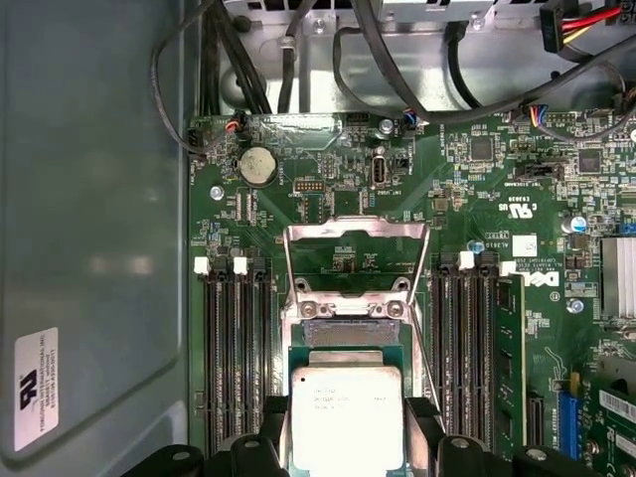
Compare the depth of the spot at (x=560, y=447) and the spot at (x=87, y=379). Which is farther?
The spot at (x=560, y=447).
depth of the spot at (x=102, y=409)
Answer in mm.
Approx. 142 mm.
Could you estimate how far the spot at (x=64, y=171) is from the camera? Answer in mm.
Approx. 121 mm.
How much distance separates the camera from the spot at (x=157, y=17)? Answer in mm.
Approx. 188 mm.
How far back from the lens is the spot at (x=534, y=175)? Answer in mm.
Approx. 205 mm.
